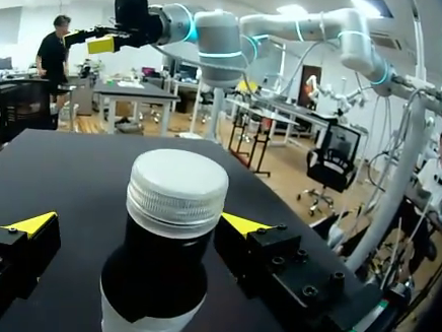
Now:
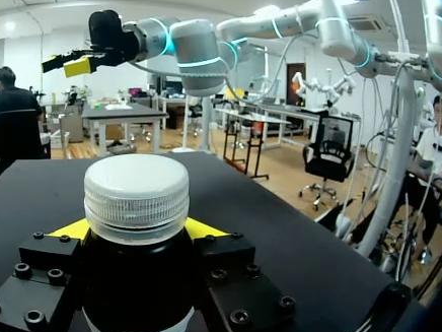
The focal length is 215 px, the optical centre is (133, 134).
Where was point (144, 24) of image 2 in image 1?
[169, 9]
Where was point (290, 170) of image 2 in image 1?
[292, 170]
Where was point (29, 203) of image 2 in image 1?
[38, 174]
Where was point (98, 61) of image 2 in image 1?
[122, 41]
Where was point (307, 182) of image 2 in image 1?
[307, 186]
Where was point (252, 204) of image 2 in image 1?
[254, 200]
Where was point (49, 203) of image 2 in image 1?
[58, 175]
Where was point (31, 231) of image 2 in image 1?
[39, 202]
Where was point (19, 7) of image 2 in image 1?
out of view
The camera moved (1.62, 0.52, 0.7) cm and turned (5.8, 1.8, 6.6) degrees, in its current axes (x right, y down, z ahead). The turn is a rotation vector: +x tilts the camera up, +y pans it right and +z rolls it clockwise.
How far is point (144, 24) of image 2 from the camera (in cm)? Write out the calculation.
Match in image 1: (169, 9)
Lens distortion: too large to triangulate
Depth by eye ≈ 44.1 cm
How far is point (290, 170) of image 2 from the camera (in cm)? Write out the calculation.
Match in image 1: (292, 170)
Lens distortion: too large to triangulate
Depth by eye ≈ 263.4 cm
